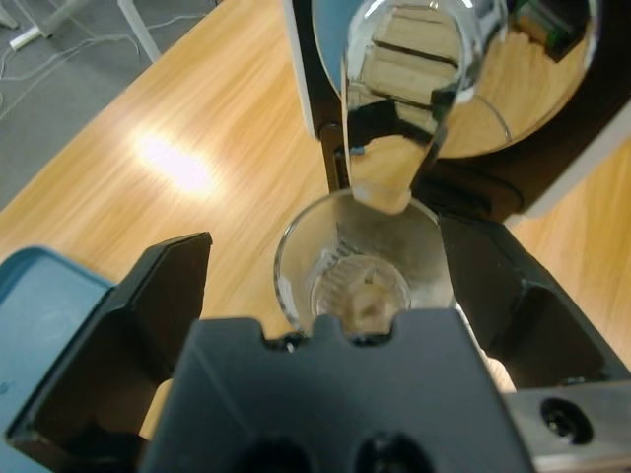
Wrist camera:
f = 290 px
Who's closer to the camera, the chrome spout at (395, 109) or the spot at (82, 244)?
The chrome spout at (395, 109) is the nearer one.
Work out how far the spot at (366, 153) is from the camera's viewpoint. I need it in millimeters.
It's about 82 millimeters away.
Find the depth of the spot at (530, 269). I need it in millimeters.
Maybe 76 millimeters.
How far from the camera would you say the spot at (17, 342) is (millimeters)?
Roughly 228 millimeters from the viewpoint.
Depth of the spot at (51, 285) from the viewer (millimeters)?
I'd estimate 245 millimeters.
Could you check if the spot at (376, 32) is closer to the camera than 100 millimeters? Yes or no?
Yes
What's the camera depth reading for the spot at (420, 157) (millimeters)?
Looks like 77 millimeters.
